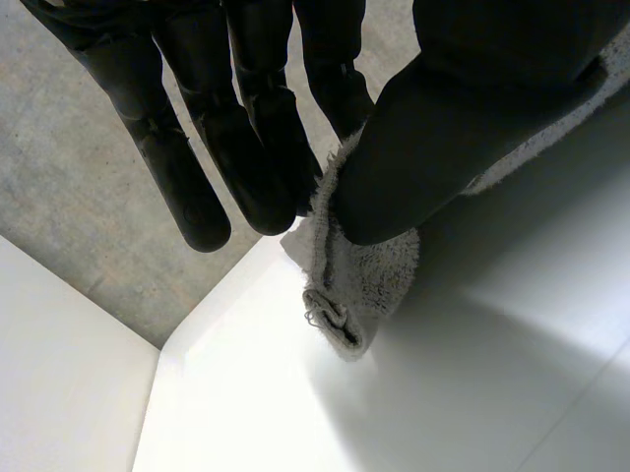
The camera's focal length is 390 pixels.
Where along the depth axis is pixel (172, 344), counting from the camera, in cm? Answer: I'd estimate 56.2 cm.
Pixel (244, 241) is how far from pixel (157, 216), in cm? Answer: About 13.8 cm.
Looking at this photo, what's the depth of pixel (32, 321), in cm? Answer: 44.3 cm.
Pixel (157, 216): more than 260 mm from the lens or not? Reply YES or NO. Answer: YES
